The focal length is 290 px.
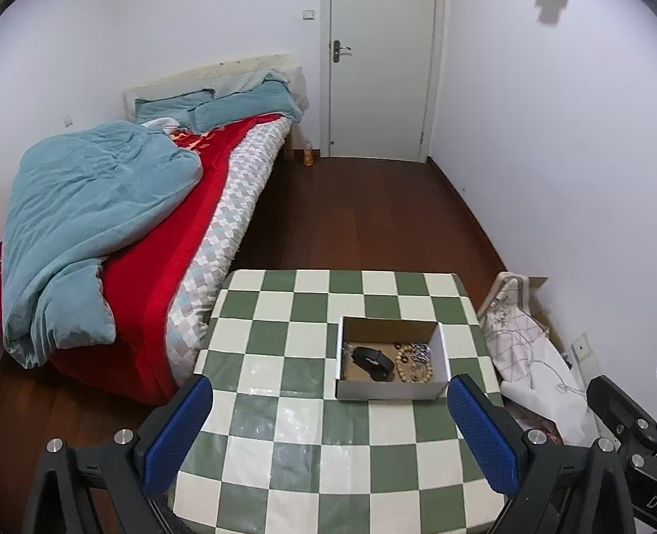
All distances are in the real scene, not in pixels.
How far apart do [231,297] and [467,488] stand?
60.0 cm

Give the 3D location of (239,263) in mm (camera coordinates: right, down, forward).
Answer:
(-439, -22, 1366)

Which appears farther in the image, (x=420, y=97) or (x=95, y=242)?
(x=420, y=97)

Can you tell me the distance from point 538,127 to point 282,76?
5.767 ft

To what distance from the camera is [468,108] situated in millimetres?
1521

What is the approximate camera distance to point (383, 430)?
40.0cm

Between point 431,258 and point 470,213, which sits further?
point 470,213

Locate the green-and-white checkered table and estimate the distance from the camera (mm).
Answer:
[280,424], 407 mm

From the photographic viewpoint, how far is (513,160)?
1.13m

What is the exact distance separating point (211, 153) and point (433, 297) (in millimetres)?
1148

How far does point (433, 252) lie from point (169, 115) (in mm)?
2152

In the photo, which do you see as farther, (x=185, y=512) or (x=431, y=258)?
(x=431, y=258)

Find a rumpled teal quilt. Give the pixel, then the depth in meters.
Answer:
(88,236), 0.534 meters

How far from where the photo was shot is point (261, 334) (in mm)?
540

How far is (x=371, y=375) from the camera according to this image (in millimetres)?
472

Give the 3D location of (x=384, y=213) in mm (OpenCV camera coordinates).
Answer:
(340, -331, 1718)

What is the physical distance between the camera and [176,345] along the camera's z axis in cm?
52.1

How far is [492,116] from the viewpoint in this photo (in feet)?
4.13

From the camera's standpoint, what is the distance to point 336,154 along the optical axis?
94.12 inches
